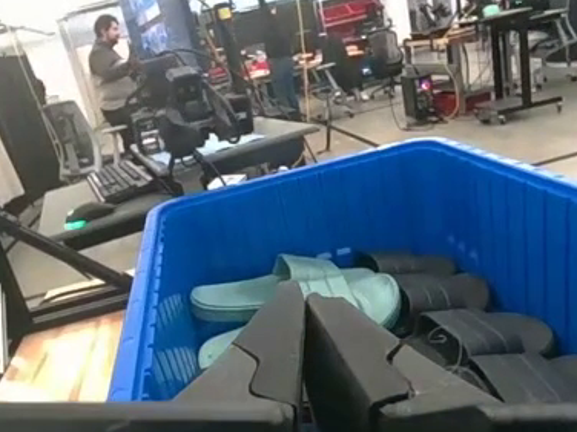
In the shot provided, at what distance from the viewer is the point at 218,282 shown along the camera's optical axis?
2.452 feet

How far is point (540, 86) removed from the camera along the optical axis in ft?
17.022

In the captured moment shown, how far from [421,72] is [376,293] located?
513.2 centimetres

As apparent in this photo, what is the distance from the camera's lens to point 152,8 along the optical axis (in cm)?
123.9

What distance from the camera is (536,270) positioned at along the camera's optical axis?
0.574 meters

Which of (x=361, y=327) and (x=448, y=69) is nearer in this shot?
(x=361, y=327)

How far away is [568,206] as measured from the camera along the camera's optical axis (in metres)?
0.502

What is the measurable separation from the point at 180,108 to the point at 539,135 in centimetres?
402.0

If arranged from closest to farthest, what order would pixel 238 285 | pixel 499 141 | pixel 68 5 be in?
pixel 238 285, pixel 499 141, pixel 68 5

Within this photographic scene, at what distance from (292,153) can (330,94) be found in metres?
4.653

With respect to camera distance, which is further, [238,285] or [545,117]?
[545,117]

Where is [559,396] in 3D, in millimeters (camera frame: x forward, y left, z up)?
(440, -230, -154)

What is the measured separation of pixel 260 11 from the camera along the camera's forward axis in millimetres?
5323

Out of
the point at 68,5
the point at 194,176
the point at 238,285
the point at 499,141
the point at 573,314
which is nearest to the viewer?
the point at 573,314

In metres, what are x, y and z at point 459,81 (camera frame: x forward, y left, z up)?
(5.117, -1.708, 1.352)

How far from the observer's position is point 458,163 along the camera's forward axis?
683 millimetres

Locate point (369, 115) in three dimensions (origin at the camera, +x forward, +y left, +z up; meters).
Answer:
(6.033, -0.950, 1.204)

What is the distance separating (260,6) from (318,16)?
70.0cm

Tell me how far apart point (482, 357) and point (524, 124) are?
14.745ft

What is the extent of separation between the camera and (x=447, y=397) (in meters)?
0.061

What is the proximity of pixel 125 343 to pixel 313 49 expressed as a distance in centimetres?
572.5

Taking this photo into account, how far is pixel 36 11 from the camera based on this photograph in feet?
15.106

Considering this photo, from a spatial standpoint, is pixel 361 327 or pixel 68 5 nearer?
pixel 361 327
